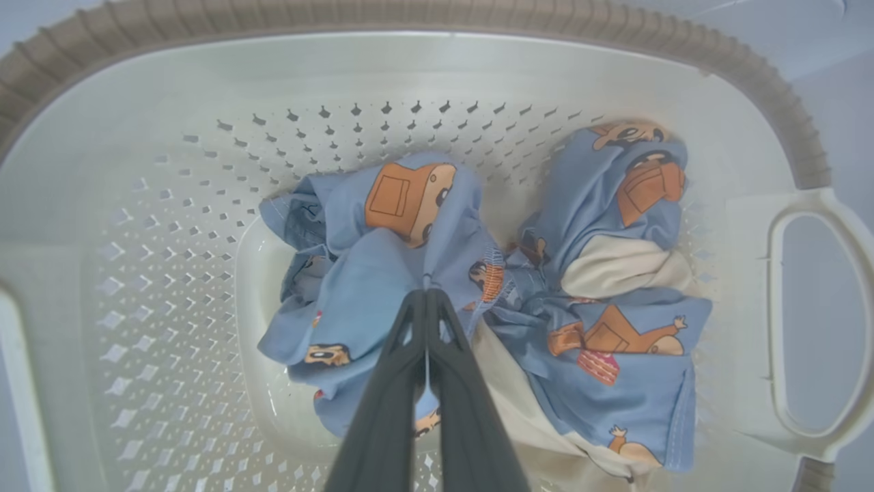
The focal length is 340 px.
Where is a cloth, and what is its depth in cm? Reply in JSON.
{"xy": [599, 346], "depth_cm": 14.5}
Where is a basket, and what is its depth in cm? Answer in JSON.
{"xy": [156, 134], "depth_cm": 10.7}
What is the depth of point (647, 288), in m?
0.145
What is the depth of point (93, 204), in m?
0.103
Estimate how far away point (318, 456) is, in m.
0.210
